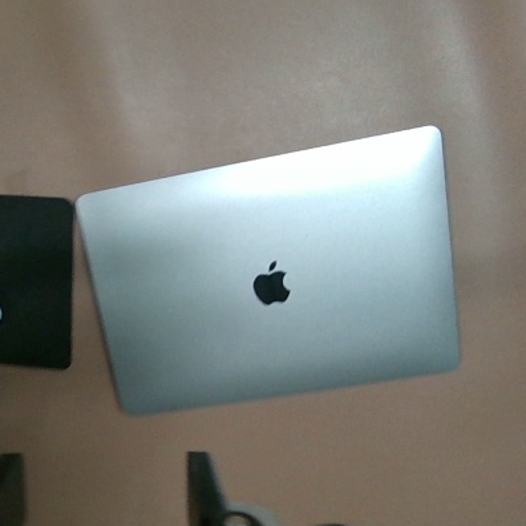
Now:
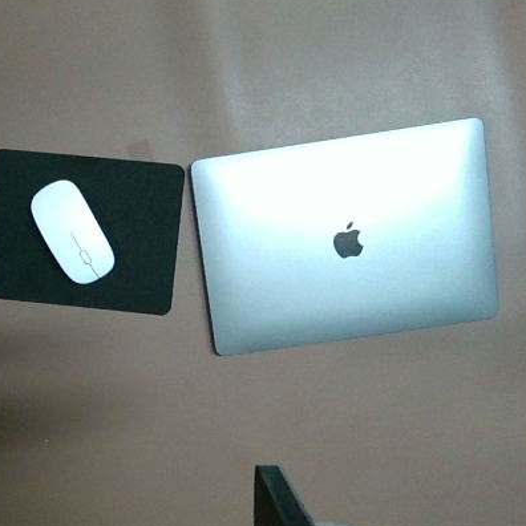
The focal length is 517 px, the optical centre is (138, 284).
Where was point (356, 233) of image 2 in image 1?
[280, 275]
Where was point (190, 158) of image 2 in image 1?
[77, 190]
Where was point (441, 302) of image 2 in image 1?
[389, 352]
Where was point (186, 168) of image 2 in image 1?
[73, 202]
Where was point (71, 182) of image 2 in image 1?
out of view
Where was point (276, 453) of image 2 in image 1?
hidden
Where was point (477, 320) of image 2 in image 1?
[435, 372]
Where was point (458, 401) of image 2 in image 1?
[412, 463]
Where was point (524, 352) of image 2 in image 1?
[493, 408]
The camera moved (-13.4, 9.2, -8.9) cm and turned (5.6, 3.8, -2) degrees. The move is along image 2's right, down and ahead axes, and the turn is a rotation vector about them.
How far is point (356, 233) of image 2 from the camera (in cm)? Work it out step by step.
Match in image 1: (280, 275)
Lens distortion: small
Without the rotation = (280, 275) rotated by (-5.6, -3.8, 2) degrees = (243, 330)
Shift in x = 243 − 356 = -113 px
Pixels from centre = 243 − 138 = 105 px
Depth = (focal length × move right − pixels from centre × move ahead) ÷ shift = (517 × (-13.4) − 105 × (-8.9)) ÷ (-113) = (-6927.8 − (-934.5)) ÷ (-113) = -5993.3 ÷ (-113) = 53.0 cm
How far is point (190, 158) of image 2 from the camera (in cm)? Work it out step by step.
Match in image 1: (77, 190)
Lens distortion: small
Without the rotation = (77, 190) rotated by (-5.6, -3.8, 2) degrees = (45, 238)
Shift in x = 45 − 190 = -145 px
Pixels from centre = 45 − 138 = -93 px
Depth = (focal length × move right − pixels from centre × move ahead) ÷ shift = (517 × (-13.4) − (-93) × (-8.9)) ÷ (-145) = (-6927.8 − 827.7) ÷ (-145) = -7755.5 ÷ (-145) = 53.5 cm
